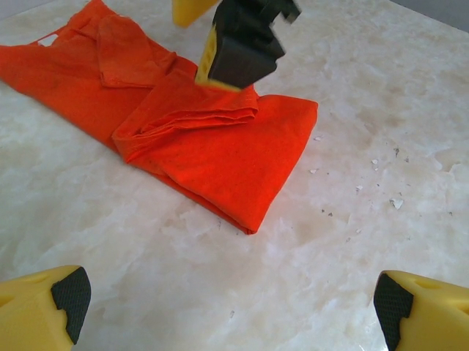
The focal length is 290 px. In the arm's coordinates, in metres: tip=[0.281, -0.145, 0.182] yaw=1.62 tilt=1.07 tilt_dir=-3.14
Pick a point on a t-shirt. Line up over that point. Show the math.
T-shirt: pixel (220, 157)
Where the gripper would land: (212, 339)
Error right in the picture ~ -0.001 m
Error up in the picture ~ 0.168 m
Picture right, in the arm's axes = (cos(yaw), sin(yaw)) = (cos(1.62), sin(1.62)) = (-0.049, 0.999)
Picture up, in the arm's axes = (-sin(yaw), cos(yaw)) = (-0.999, -0.049)
Move = error right * picture right + error up * picture up = -0.001 * (-0.049, 0.999) + 0.168 * (-0.999, -0.049) = (-0.168, -0.009) m
New position = tip + move = (0.281, -0.145) + (-0.168, -0.009) = (0.113, -0.154) m
Length of the move = sqrt((-0.168)**2 + (-0.009)**2) = 0.168 m
Lined up before the move (within 0.02 m)? 0.168 >= 0.02, so no
